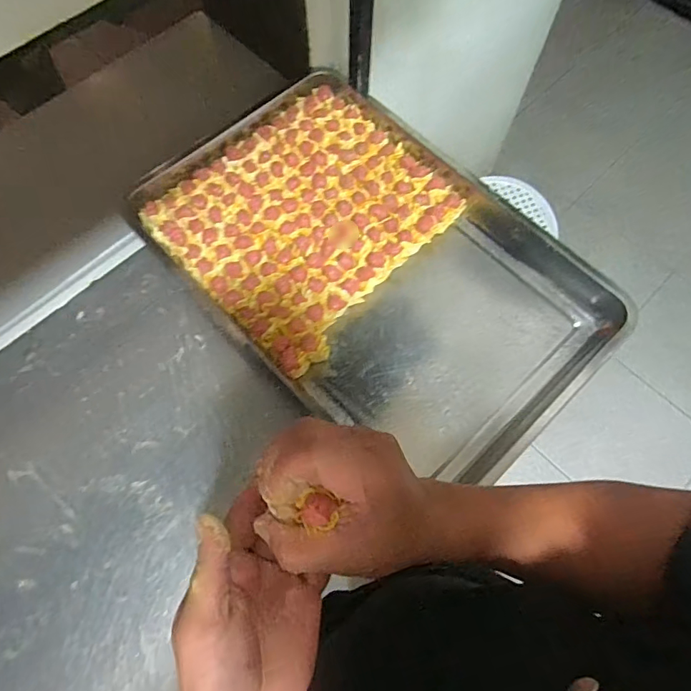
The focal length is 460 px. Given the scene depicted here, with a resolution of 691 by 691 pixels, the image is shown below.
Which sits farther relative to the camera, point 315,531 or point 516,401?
point 516,401

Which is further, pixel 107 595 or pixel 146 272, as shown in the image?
pixel 146 272

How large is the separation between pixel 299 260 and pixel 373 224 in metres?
0.111

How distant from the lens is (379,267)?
1.995ft

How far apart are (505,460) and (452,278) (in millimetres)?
257

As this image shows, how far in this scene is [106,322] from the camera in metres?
0.612

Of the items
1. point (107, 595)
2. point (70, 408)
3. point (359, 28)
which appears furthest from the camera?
point (359, 28)

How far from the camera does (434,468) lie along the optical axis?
53.7cm

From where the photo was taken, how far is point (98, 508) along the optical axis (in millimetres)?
527

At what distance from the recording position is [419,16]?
844 mm

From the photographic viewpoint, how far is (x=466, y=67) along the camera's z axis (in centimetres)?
108.8

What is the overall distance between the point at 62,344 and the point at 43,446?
5.13 inches

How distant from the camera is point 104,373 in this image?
1.918 ft

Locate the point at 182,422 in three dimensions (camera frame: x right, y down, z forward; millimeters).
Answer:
(-198, 93, 565)

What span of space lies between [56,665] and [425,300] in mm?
578

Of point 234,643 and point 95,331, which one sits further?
point 95,331

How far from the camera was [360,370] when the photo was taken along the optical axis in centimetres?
58.4

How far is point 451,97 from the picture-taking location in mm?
1139

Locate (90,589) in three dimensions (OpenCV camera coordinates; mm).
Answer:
(-272, 261, 496)

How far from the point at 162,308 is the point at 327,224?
24.7cm

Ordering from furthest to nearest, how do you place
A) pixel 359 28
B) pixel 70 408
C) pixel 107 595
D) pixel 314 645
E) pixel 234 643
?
pixel 359 28
pixel 70 408
pixel 107 595
pixel 314 645
pixel 234 643

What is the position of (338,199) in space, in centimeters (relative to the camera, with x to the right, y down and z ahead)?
(-0.9, -20.0, 63.9)

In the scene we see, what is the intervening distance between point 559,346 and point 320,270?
0.323 m
